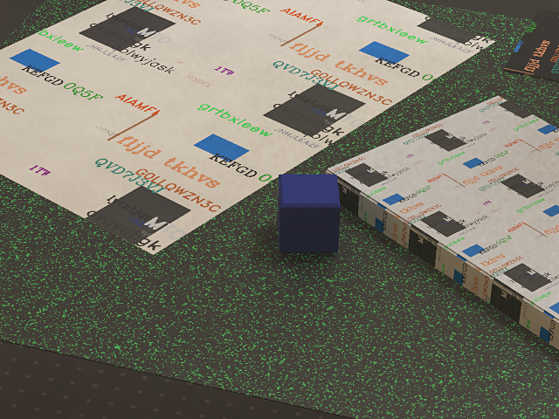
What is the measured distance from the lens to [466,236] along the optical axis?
0.784 m

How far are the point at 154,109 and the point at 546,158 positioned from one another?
0.218 meters

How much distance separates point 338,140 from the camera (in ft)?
2.900

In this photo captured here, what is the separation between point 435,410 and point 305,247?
126 mm

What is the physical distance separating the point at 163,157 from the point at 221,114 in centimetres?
5.4

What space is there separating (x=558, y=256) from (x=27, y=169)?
278mm

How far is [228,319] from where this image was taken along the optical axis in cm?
75.0

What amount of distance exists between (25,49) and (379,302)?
31.0cm

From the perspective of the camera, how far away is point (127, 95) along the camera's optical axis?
36.18 inches

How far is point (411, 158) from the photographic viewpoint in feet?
2.763

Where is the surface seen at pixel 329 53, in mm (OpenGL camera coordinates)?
(30, 92, -966)

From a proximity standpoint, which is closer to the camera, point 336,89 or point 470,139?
point 470,139

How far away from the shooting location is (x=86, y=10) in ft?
3.299

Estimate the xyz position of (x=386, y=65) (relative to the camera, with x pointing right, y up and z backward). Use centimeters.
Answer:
(6.2, 8.4, -95.6)

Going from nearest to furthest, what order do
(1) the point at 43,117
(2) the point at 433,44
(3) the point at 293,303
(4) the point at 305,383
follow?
(4) the point at 305,383
(3) the point at 293,303
(1) the point at 43,117
(2) the point at 433,44

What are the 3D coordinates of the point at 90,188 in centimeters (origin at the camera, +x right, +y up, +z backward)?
(-9.7, 1.0, -83.8)

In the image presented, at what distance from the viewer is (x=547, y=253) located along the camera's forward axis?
30.46 inches

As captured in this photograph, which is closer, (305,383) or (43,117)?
(305,383)

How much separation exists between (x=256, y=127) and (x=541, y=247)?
7.49 inches

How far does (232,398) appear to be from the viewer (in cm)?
180.6

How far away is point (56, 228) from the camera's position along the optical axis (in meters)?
0.809

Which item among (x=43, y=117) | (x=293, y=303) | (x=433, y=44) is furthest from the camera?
(x=433, y=44)
